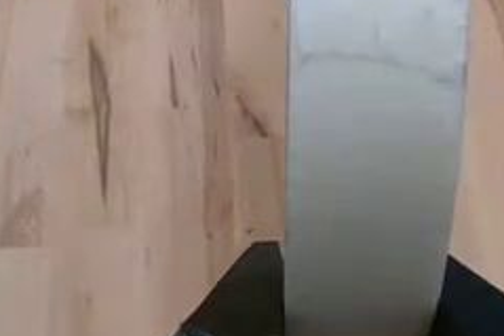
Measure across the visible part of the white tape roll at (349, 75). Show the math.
Actual span ≈ 1.7 cm
Edges: (289, 74), (462, 78)
Apparent span = √((462 − 289)² + (78 − 74)²) = 173 px
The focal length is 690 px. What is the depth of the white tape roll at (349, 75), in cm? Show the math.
Distance = focal length × actual span / apparent span = 690 × 1.7 / 173 = 6.8 cm
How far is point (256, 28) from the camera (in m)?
0.410
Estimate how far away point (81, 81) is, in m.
0.378
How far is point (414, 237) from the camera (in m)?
0.076
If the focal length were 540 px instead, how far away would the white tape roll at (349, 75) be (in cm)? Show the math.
Distance = focal length × actual span / apparent span = 540 × 1.7 / 173 = 5.3 cm
